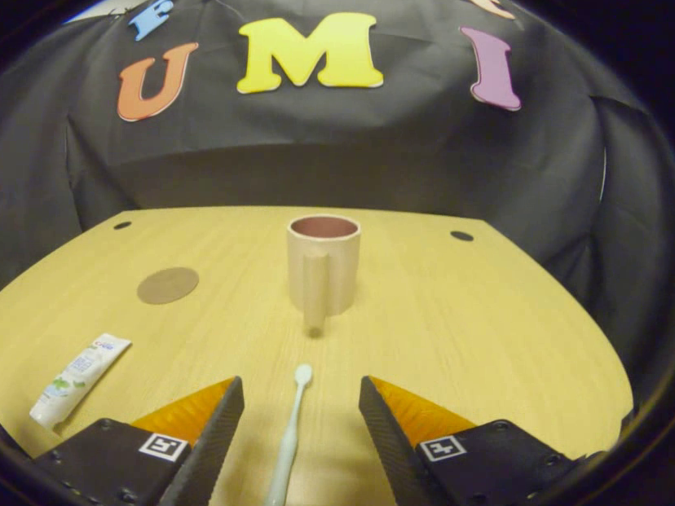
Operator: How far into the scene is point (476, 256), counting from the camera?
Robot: 45.6cm
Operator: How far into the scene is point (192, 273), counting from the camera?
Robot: 33.6cm
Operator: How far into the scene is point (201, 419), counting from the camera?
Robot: 7.9cm
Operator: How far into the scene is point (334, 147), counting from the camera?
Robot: 57.0cm
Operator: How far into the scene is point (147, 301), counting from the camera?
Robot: 26.4cm
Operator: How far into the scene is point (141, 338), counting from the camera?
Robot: 20.4cm
